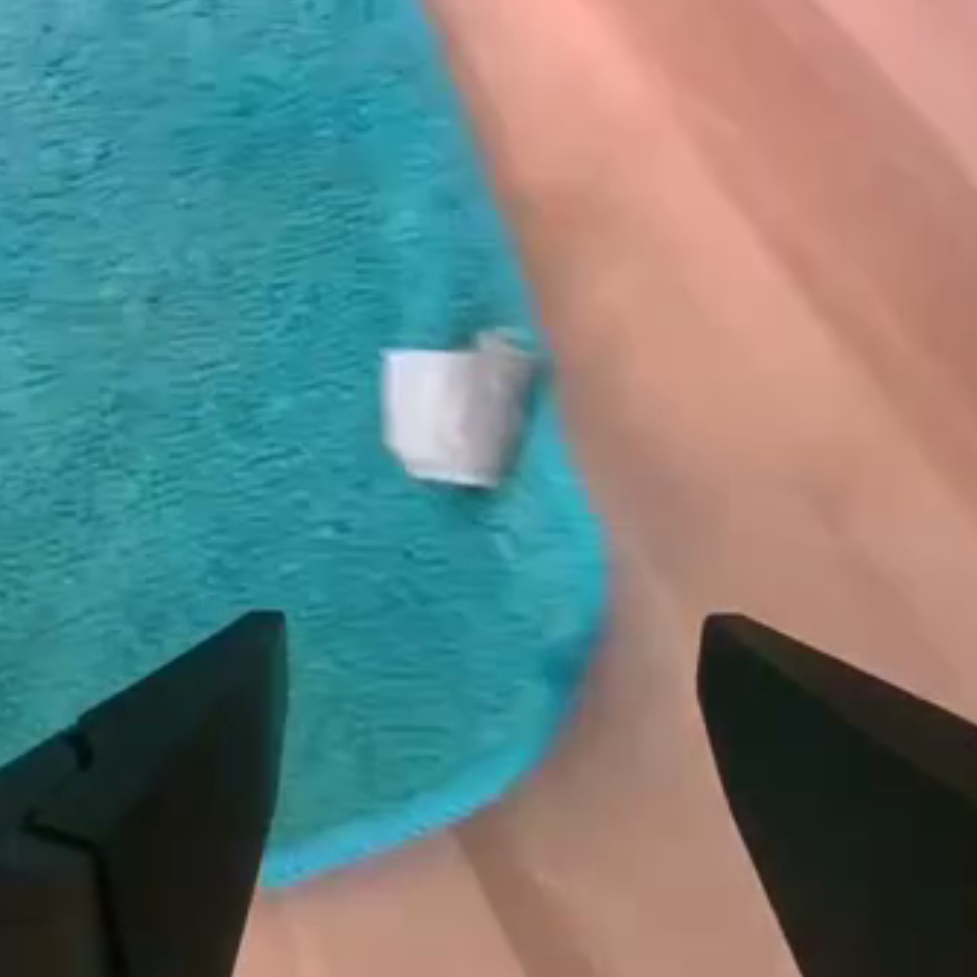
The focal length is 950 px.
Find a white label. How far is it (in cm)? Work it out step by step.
Position in the image: (450, 415)
Edge pixels: (383, 408), (526, 408)
Size in the image = 526 - 383 = 143 px
Actual size ≈ 2.3 cm
Depth = focal length × actual size / size in the image = 950 × 2.3 / 143 = 15.3 cm
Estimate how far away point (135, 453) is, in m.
0.16
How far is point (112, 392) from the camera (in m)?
0.16
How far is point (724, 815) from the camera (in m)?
0.14
